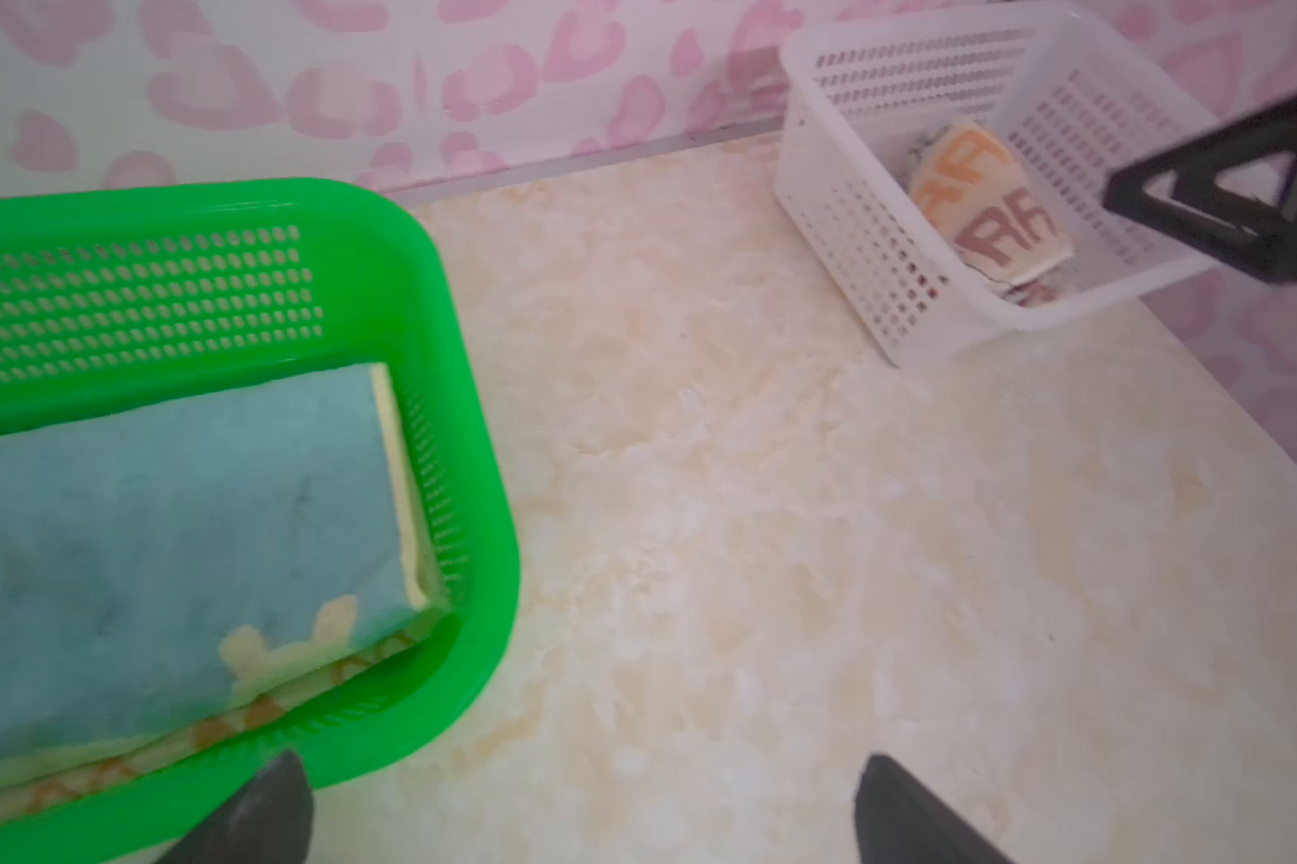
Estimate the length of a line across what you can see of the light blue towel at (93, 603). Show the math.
Physical span ≈ 14.2 cm
Edges: (58, 426), (123, 751)
Span in pixels = sqrt((123 - 58)^2 + (751 - 426)^2) = 331 px
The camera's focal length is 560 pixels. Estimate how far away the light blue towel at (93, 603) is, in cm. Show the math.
Distance from the camera = focal length * physical span / span in pixels = 560 * 14.2 / 331 = 24.0 cm
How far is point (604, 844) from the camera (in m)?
0.275
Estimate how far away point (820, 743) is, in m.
0.309
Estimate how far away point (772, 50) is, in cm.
50.4
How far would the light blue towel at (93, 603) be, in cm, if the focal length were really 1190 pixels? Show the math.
Distance from the camera = focal length * physical span / span in pixels = 1190 * 14.2 / 331 = 51.1 cm
